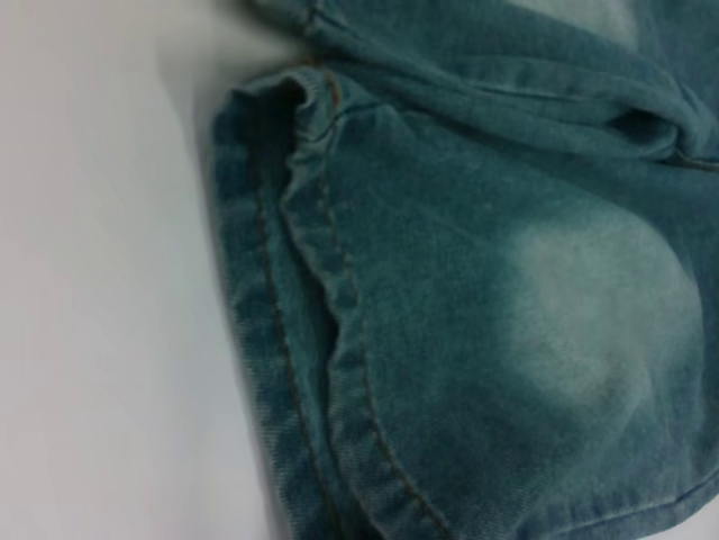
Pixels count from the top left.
The surface at (273, 200) appears at a camera distance of 18.7 centimeters.
Seen from the camera, the surface at (307, 200) lies at a depth of 19.1 centimeters.
Along the camera's viewing axis, the surface at (192, 493) is 16.3 centimeters out.
